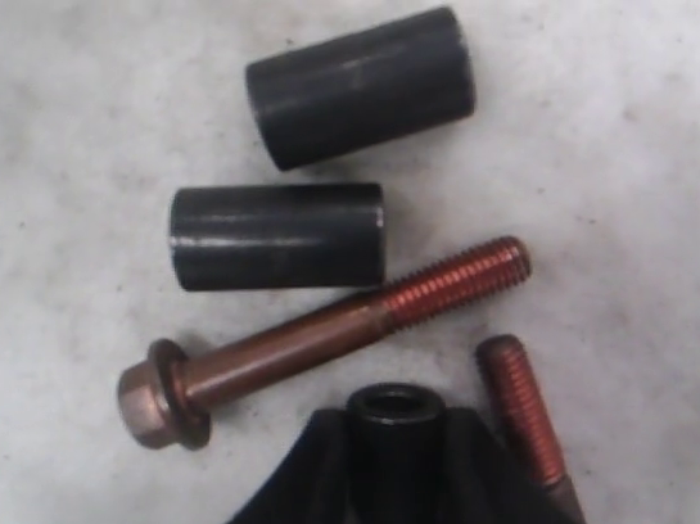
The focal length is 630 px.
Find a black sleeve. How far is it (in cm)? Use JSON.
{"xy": [394, 502], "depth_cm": 10.8}
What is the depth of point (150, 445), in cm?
10.8
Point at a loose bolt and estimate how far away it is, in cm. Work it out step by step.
Location: (319, 339)
Edges: (125, 422), (446, 258)
Apparent span = sqrt((446 - 125)**2 + (422 - 258)**2) = 360 px
Real span ~ 6.1 cm
Depth = focal length * real span / apparent span = 630 * 6.1 / 360 = 10.7 cm
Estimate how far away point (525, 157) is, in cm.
11.4
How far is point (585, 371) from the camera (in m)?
0.123
